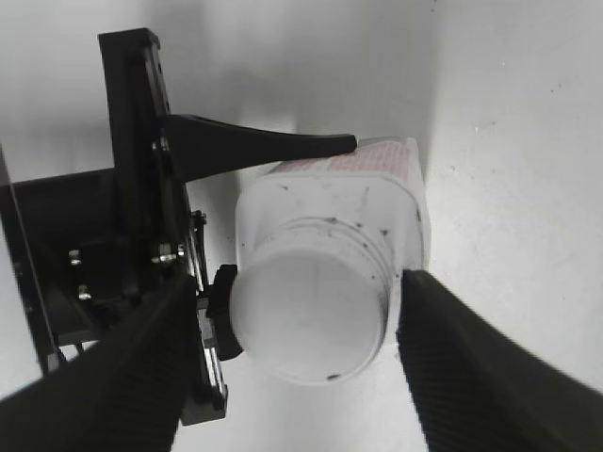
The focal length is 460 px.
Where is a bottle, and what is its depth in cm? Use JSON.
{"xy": [332, 228], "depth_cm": 12.5}
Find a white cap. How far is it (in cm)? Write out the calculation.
Position in the image: (308, 298)
Opposite edges: (309, 228), (309, 384)
Apparent size = 384 - 228 = 156 px
True size ≈ 4.1 cm
Depth = focal length * true size / apparent size = 460 * 4.1 / 156 = 12.1 cm
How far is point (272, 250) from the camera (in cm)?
11.8
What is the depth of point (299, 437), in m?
0.30
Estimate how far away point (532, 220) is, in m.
0.22
